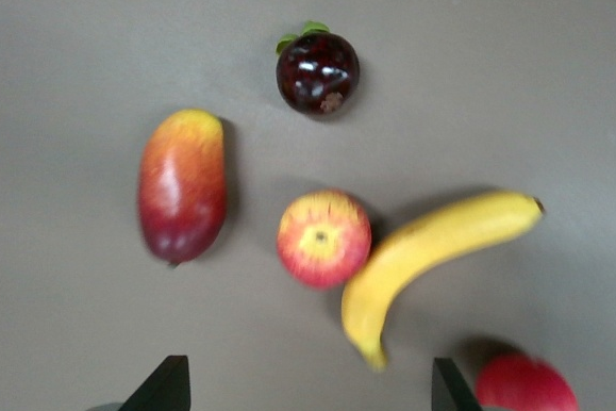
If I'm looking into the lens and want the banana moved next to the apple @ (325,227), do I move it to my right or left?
right
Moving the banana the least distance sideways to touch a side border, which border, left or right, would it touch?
right
